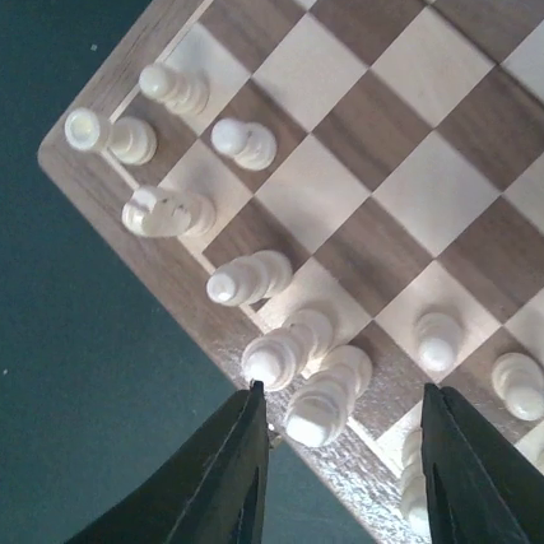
the opposing chessmen seen at (x=129, y=139) L-R distance from jaws (cm; use signs: + is right) = -8
Fingers up or down in cam image for the opposing chessmen seen at (x=129, y=139) = up
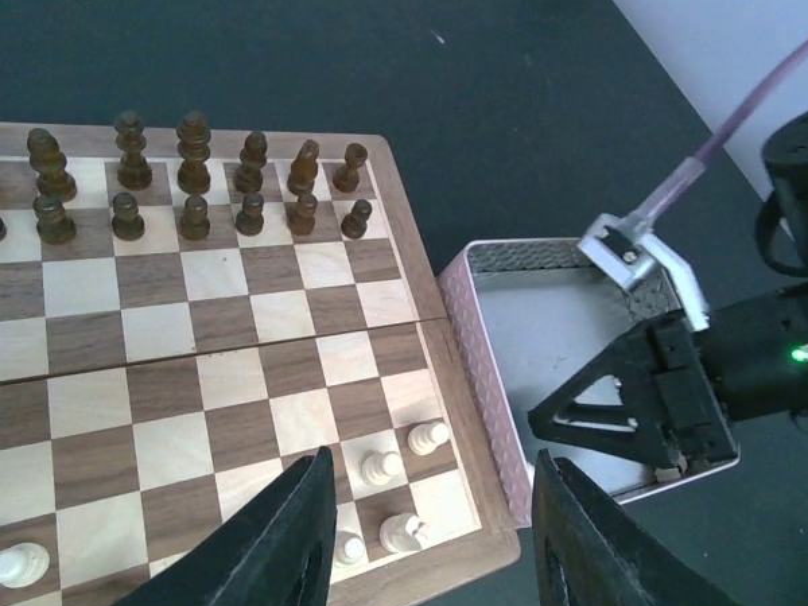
the board seen at (x=175, y=369) L-R distance from jaws (cm; count right as positive) = -13
